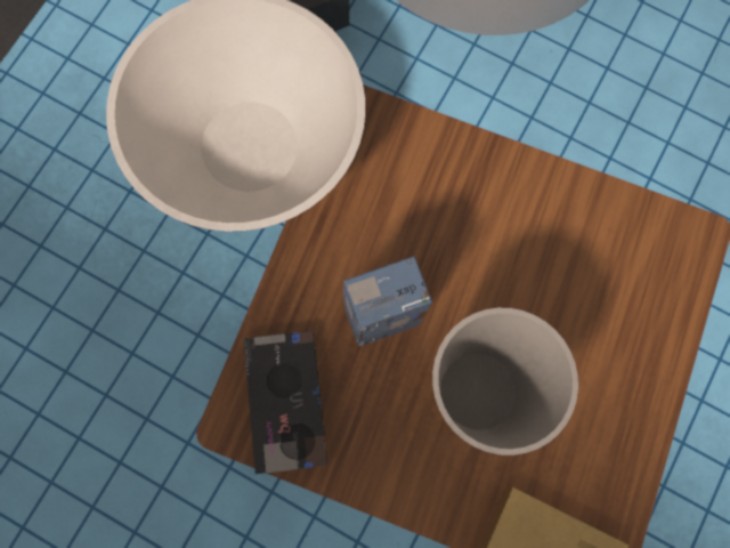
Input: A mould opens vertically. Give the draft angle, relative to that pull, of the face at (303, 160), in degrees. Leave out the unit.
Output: 42
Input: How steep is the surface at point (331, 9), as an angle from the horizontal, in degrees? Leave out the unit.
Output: 90
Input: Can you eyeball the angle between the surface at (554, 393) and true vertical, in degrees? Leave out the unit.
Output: 8
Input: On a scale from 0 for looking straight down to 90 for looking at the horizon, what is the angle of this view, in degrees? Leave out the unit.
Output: 13
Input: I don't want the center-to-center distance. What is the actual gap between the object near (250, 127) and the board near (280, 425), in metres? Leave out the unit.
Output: 0.071
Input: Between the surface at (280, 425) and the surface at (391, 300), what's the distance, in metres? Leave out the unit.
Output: 0.117
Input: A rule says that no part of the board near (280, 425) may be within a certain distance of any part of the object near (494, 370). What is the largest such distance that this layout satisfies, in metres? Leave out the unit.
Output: 0.072
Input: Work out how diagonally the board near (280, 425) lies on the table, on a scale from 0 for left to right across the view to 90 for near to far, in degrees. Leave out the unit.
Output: 83
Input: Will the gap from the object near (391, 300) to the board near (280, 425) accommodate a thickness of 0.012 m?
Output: yes
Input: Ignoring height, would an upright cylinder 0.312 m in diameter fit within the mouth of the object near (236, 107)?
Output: no
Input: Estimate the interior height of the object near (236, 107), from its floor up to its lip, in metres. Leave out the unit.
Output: 0.062
